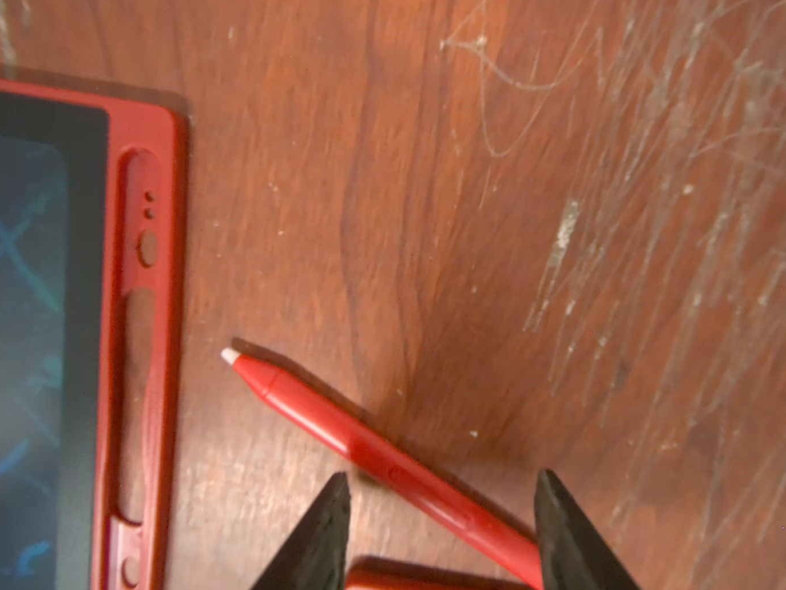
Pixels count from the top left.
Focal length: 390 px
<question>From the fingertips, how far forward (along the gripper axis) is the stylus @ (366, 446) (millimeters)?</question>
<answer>7</answer>
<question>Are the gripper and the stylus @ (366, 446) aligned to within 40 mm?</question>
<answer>Yes.</answer>
